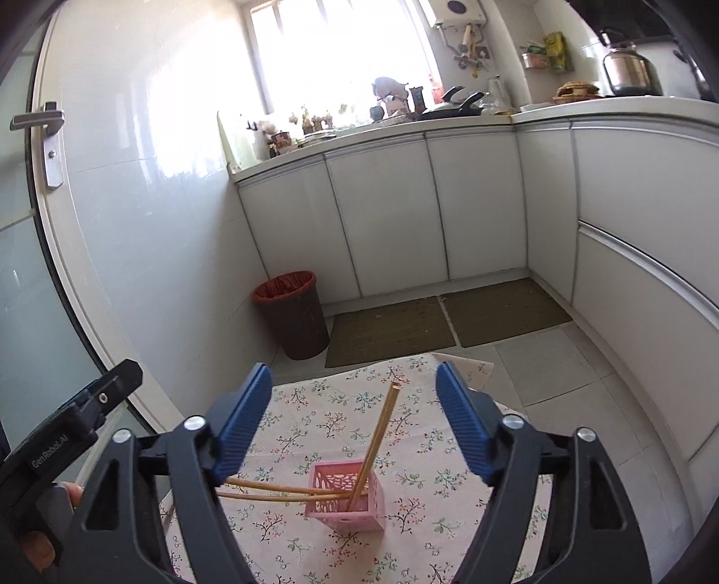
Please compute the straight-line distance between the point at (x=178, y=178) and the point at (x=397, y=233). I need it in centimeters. Measured in 3D, the distance from the point at (x=178, y=178) to the point at (x=397, y=233) is 85.0 centimeters.
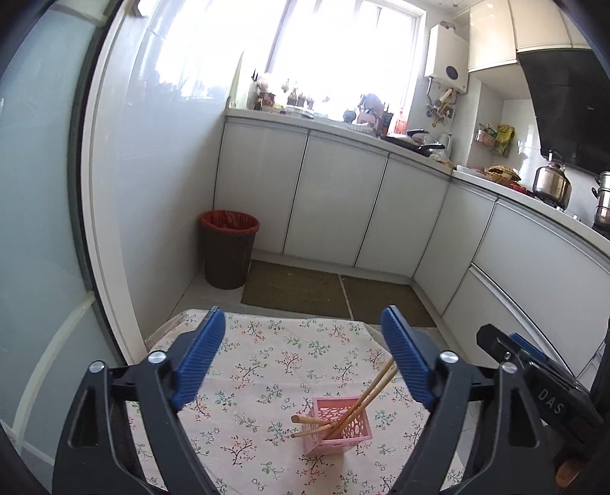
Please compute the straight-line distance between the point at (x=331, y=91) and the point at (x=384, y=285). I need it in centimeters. Measured in 3D, the distance from the point at (x=331, y=91) to the point at (x=384, y=285) is 137.0 centimeters.
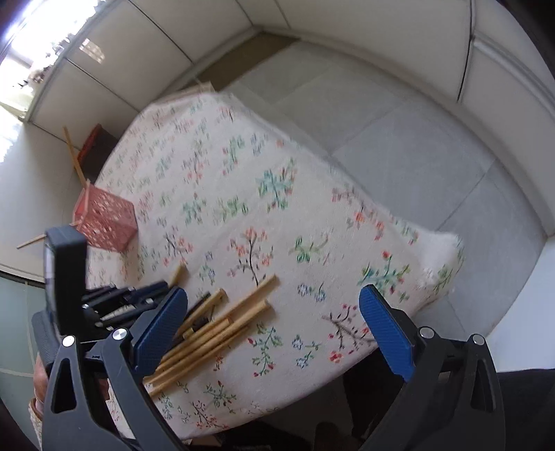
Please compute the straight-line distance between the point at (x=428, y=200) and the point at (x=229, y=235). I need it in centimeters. Measured in 3D, the distance from the point at (x=428, y=200) to the point at (x=229, y=235) is 41.3 centimeters.
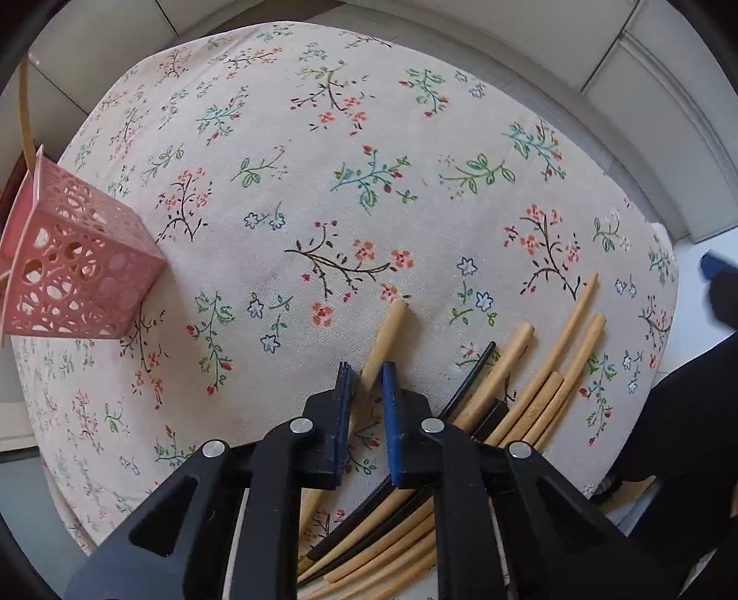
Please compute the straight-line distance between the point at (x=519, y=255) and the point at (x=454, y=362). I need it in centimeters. Measured in 3D, the distance from the point at (x=519, y=255) to the point at (x=454, y=362) is 6.4 centimeters.
